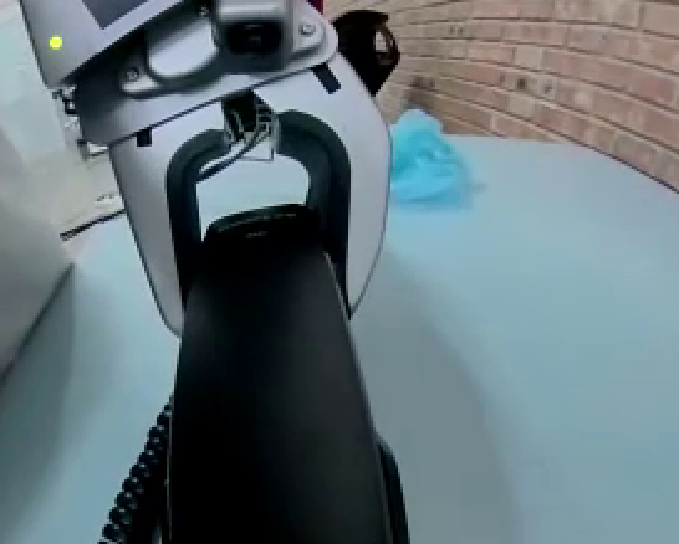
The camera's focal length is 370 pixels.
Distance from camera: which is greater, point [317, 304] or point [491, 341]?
Point [491, 341]
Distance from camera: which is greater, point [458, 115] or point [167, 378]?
Point [458, 115]
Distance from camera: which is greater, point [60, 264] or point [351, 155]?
Point [60, 264]
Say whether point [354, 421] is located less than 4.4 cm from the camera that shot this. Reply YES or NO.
NO
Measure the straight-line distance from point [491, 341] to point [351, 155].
Approx. 12 cm
